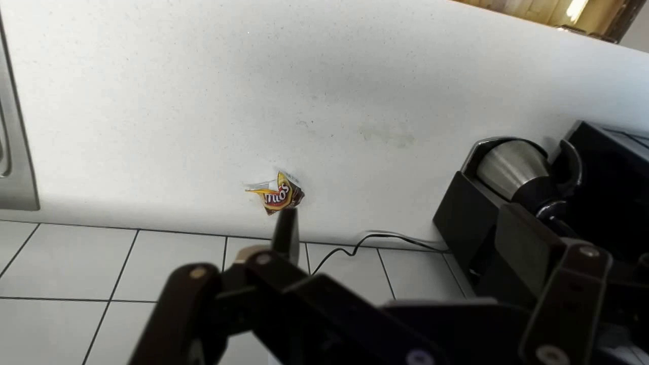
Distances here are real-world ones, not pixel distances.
The direct distance between the point at (136, 65) and the point at (215, 253) works out to 44 cm.
Measured in 3D, the distance from the point at (609, 45) to the point at (425, 95) is 41 cm.
The depth offset of the point at (363, 255) relative to the point at (425, 95) is 20 cm.
The point at (158, 143) sits 76 cm from the camera.
From the lens, the point at (262, 122) is about 77 cm away.
The point at (136, 65) appears at a camera distance of 67 cm.
